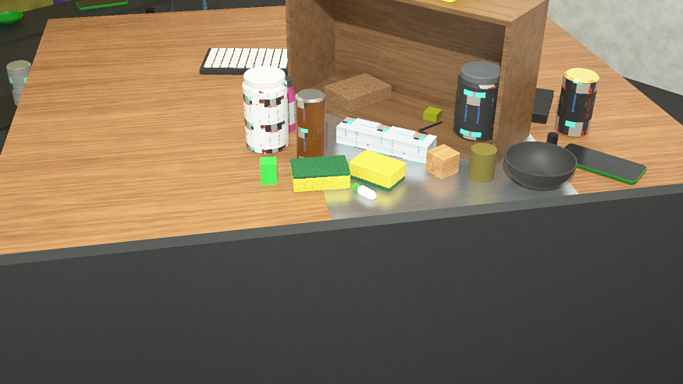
### Depth ordering question: the block @ (432, 114) in front of the plug @ (364, 191) relative to the camera?
No

### What's the range from the camera to pixel (186, 206)? Give it in meters. Answer in a sentence.
From where the picture was taken, pixel (186, 206) is about 1.3 m away.

### the depth at the can @ (576, 102)? Give it in meters. Answer in a sentence.
The range from the camera to the can @ (576, 102) is 1.5 m.

### the camera and pixel (356, 284) less than 0.5 m apart?
No

